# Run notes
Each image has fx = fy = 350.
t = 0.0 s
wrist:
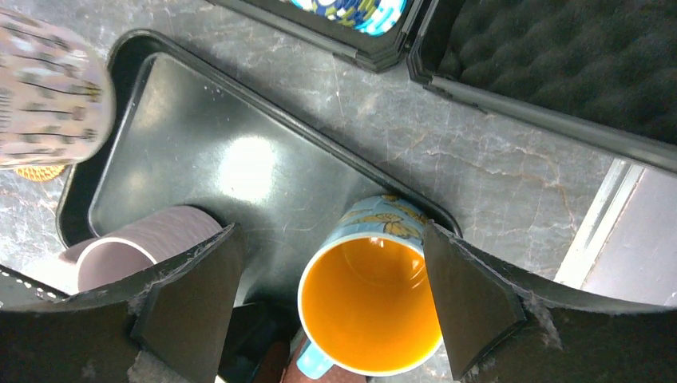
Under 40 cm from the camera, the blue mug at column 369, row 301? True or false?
true

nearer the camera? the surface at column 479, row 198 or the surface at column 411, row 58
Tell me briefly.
The nearer one is the surface at column 411, row 58.

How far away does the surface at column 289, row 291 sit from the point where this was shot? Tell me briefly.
32.8 cm.

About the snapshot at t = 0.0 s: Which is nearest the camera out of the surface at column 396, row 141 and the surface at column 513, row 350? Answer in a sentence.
It looks like the surface at column 513, row 350 is nearer.

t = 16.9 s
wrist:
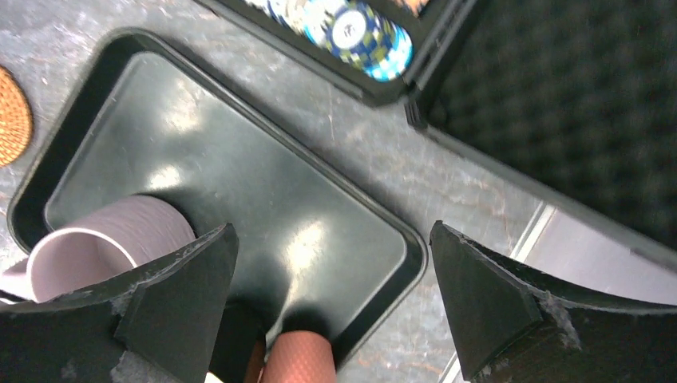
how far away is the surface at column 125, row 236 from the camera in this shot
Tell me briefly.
Its depth is about 25.9 cm.

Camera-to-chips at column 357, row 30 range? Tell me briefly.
It's about 24.0 cm away.

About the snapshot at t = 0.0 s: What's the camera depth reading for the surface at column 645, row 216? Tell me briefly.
That's 27.0 cm.

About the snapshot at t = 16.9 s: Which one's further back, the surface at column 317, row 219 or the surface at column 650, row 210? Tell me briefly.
I'd go with the surface at column 317, row 219.

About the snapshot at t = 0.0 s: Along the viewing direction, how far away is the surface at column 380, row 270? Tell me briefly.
The depth is 29.7 cm.

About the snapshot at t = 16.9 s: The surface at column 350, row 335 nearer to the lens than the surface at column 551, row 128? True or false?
false

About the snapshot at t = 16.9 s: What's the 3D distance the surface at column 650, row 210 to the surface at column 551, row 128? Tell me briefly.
Around 6.9 cm.

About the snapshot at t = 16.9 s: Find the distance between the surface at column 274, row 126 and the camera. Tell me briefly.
Roughly 29.3 cm from the viewpoint.

